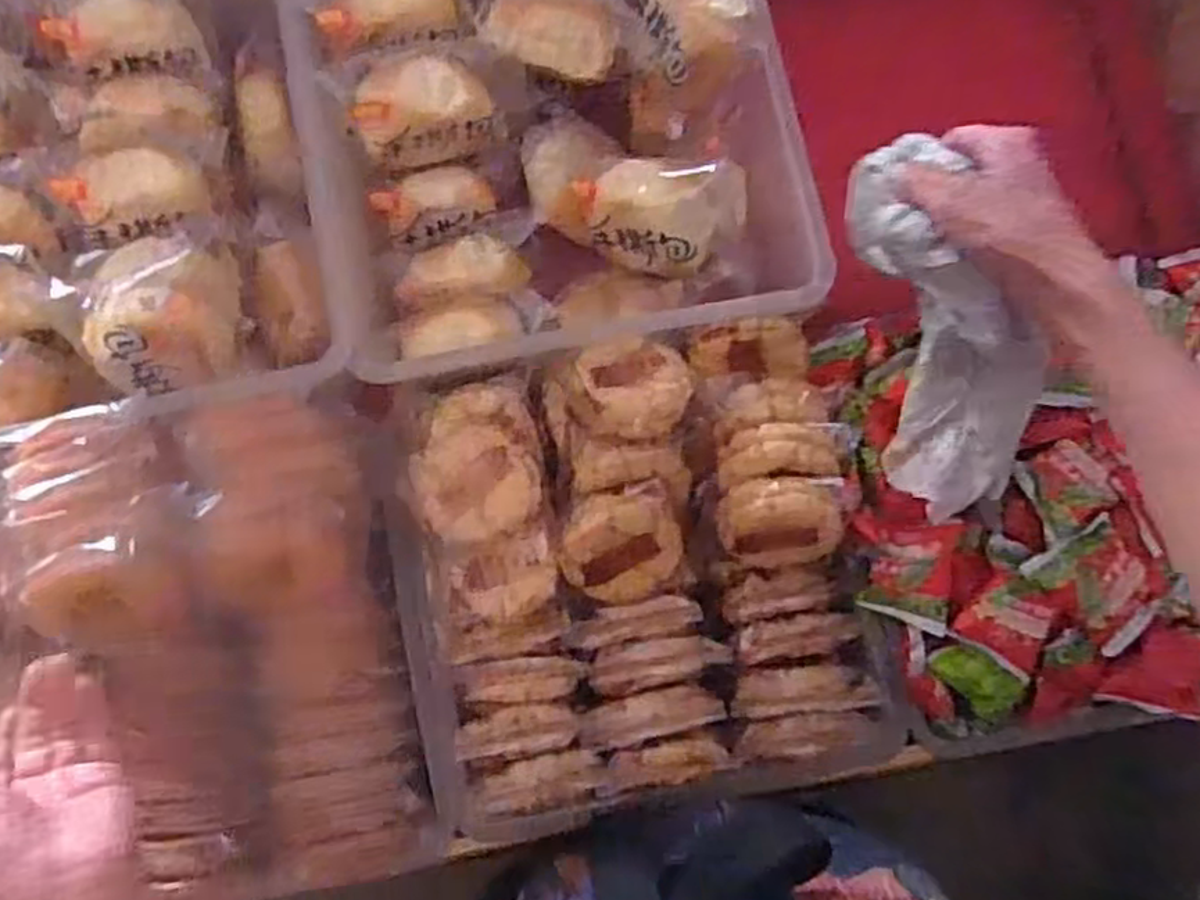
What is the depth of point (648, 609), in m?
0.53
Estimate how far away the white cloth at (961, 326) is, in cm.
52.6
